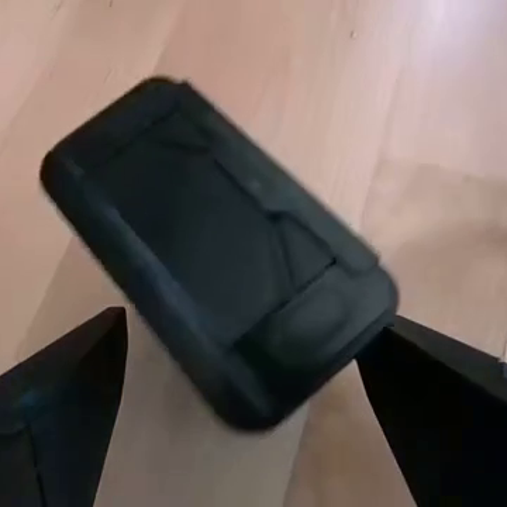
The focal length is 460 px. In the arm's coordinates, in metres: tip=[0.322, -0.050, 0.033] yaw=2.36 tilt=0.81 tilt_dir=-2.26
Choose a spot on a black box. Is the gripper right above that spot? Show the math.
Black box: pixel (220, 304)
Spot straight below the gripper: (233, 330)
Offset right in the picture ≈ -0.001 m
Offset up in the picture ≈ -0.008 m (as if seen from straight overhead; perspective puts the point's pixel above the landing spot)
Picture right, in the arm's axes = (cos(yaw), sin(yaw)) = (cos(2.36), sin(2.36)) = (-0.710, 0.704)
Picture up, in the arm's axes = (-sin(yaw), cos(yaw)) = (-0.704, -0.710)
Move = offset right × picture right + offset up × picture up = -0.001 × (-0.710, 0.704) + (-0.008) × (-0.704, -0.710) = (0.006, 0.005) m
Target = tip + move = (0.322, -0.050) + (0.006, 0.005) = (0.328, -0.045) m
Distance to move = √(0.006² + 0.005²) = 0.008 m
Lined up (within 0.02 m)? 0.008 < 0.02, so yes
